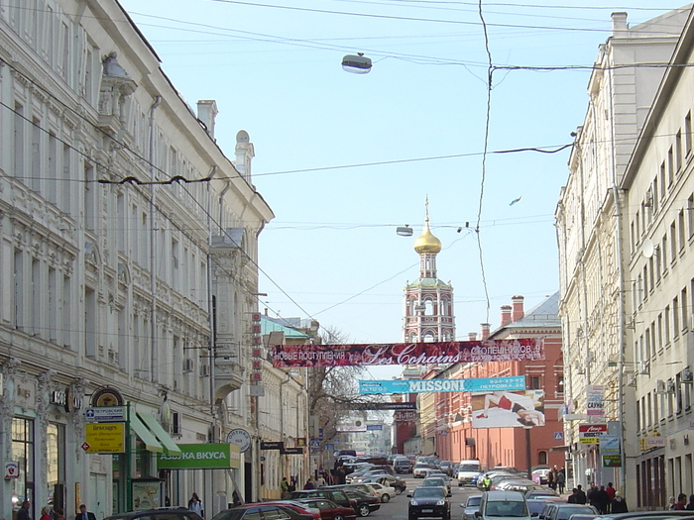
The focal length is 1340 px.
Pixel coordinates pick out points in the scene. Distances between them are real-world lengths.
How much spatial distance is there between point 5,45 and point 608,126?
37.9 meters

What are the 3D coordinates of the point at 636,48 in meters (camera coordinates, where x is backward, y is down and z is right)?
(-63.40, -10.05, 13.73)

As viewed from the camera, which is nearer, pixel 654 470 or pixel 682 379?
pixel 682 379

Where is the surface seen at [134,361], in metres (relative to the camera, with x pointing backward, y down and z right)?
(-47.92, 3.59, -7.51)

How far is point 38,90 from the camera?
37177mm

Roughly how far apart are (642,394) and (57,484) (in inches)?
1208

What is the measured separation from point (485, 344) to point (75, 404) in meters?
22.4

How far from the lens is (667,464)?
169 feet

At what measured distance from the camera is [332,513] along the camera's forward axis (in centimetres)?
5420

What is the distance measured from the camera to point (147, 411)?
1941 inches

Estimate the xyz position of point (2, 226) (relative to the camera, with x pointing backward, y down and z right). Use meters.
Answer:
(-33.90, -0.83, -8.54)

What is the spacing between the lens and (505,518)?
38.3 m

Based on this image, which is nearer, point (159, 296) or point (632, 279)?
point (159, 296)

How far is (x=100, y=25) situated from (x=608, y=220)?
31741mm

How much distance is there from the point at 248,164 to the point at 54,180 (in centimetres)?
3510

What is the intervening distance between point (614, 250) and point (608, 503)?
23309mm

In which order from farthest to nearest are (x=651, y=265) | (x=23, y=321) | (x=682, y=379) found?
1. (x=651, y=265)
2. (x=682, y=379)
3. (x=23, y=321)

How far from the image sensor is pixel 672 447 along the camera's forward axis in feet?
161

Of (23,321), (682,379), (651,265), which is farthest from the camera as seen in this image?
(651,265)

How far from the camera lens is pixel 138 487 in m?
46.4

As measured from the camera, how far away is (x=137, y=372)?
48.1 meters

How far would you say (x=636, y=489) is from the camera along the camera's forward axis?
208 ft

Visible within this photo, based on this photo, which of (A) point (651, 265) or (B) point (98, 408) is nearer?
(B) point (98, 408)
